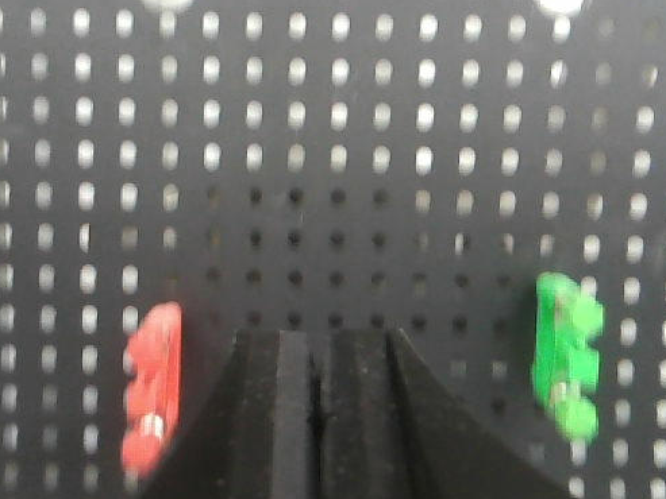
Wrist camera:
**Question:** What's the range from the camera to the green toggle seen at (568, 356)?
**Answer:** 23.4 cm

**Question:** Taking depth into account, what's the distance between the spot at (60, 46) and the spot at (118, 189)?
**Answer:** 5.8 cm

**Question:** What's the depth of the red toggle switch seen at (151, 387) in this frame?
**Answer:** 23.9 cm

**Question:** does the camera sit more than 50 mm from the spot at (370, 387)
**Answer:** Yep

